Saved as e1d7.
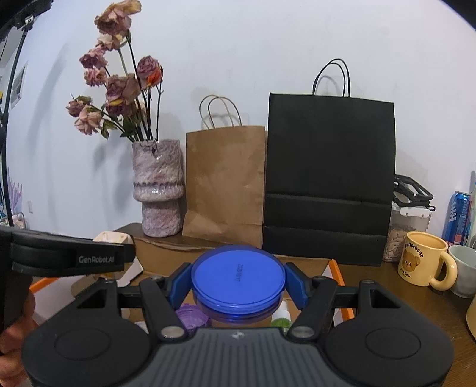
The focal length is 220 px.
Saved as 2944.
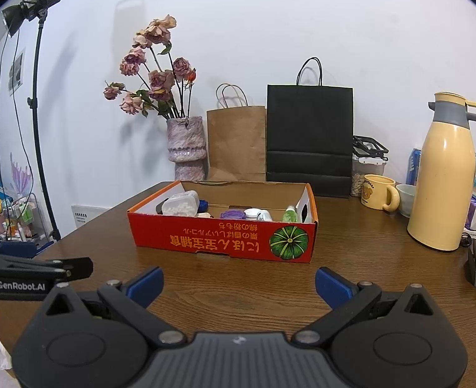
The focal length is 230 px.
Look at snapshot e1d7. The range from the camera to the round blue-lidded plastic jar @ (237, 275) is 13 cm.
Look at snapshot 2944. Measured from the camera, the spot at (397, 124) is 64 cm away.
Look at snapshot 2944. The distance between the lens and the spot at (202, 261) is 37 cm.
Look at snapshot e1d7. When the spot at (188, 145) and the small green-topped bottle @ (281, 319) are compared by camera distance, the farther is the spot at (188, 145).
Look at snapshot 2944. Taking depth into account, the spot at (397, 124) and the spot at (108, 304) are 88 cm apart.
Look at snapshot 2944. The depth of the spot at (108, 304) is 7 cm.
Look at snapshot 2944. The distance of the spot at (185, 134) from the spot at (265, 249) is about 52 cm.
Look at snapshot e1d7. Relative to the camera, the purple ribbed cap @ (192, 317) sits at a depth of 24 cm.
